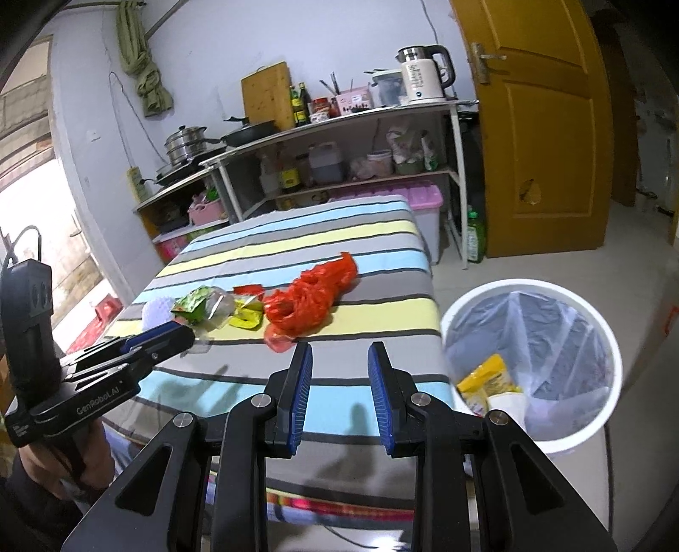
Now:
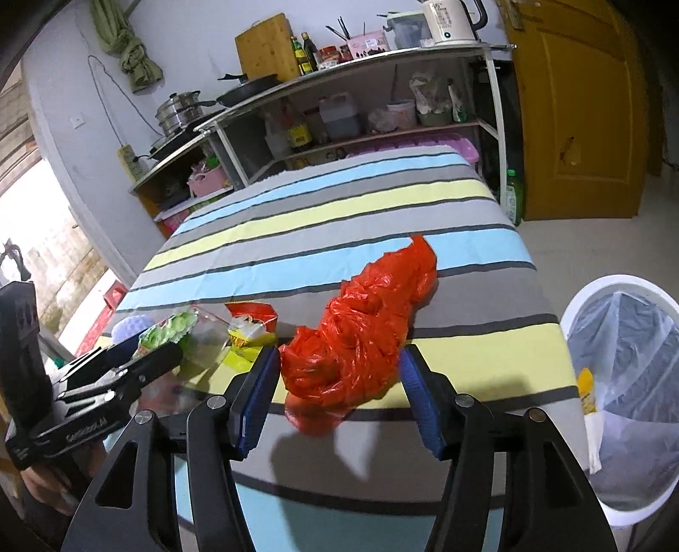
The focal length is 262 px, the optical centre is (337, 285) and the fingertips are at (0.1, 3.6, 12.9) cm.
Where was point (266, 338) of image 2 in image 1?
[257, 304]
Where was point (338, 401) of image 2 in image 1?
[291, 325]
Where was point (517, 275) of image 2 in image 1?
[408, 275]
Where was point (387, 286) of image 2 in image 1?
[322, 273]
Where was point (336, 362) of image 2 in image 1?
[292, 301]
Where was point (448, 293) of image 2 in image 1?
[362, 285]
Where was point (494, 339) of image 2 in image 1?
[384, 306]
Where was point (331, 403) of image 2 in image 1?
[288, 326]
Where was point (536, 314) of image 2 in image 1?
[414, 294]
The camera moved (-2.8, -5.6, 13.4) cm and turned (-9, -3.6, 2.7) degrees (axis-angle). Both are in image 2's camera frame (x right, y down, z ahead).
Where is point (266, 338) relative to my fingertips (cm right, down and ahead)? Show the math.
Same point in image 1: (257, 304)
Lens distortion: small
Corrected for the turn = (257, 304) rotated by (9, 3.6, -2.7) degrees = (275, 266)
Parallax in y = 266 - 338 = -72 px
Pixels from centre = 266 - 285 = -19 px
Depth = (focal length * move down - pixels from centre * move ahead) / parallax = (262 * (-5.6) - (-19) * 13.4) / (-72) = (-1467.2 - (-254.6)) / (-72) = -1212.6 / (-72) = 16.8 cm
Right of the camera: about -4.8 cm
Down from the camera: about 3.5 cm
From the fingertips = (right, down, depth) - fingertips = (-4.8, 3.5, 16.8) - (0.1, 3.6, 12.9) = (-4.9, -0.1, 3.9) cm
Between the fingers? no
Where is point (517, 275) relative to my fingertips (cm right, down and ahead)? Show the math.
Same point in image 1: (408, 275)
Lens distortion: too large to triangulate
Depth: about 15.7 cm
Right of the camera: about 13.0 cm
Down from the camera: about -0.7 cm
From the fingertips = (right, down, depth) - fingertips = (13.0, -0.7, 15.7) - (0.1, 3.6, 12.9) = (12.9, -4.3, 2.8) cm
Between the fingers? no
